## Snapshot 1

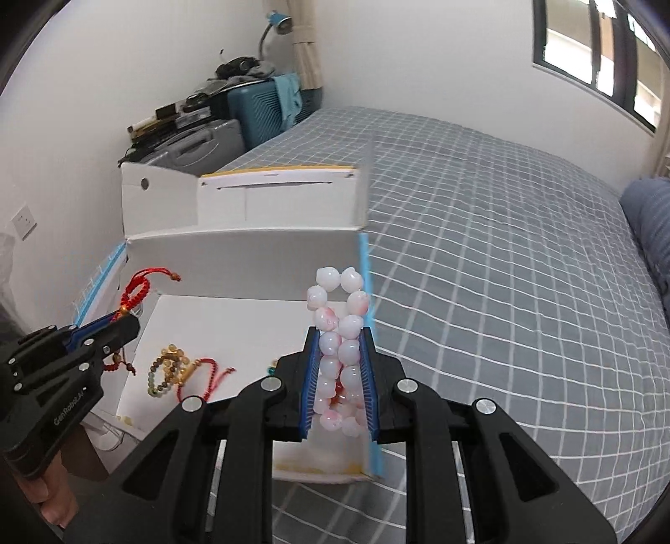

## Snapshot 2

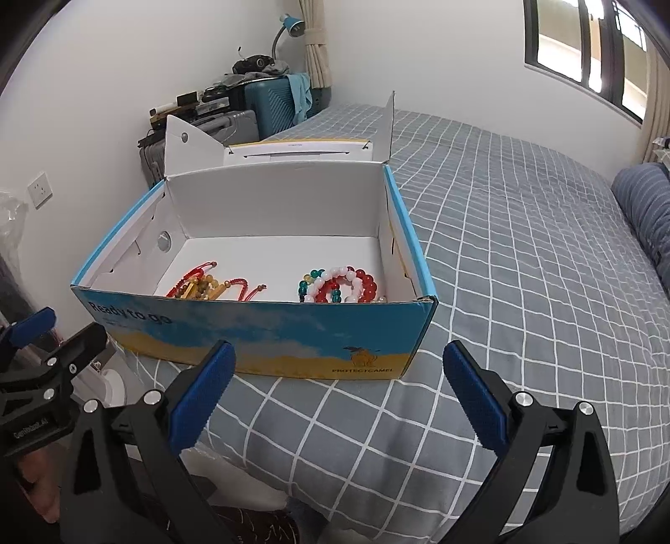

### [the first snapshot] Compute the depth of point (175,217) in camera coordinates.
401mm

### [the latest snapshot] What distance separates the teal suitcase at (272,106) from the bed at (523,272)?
1067mm

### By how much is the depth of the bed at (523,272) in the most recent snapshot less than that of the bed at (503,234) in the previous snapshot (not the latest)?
145mm

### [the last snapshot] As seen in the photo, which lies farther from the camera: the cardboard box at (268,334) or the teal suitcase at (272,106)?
the teal suitcase

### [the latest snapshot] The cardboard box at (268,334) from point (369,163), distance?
245mm

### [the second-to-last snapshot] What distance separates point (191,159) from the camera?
685mm

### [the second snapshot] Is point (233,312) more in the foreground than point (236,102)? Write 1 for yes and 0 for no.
1

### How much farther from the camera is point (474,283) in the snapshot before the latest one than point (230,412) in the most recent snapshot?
169mm

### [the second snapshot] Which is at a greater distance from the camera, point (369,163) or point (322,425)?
point (369,163)

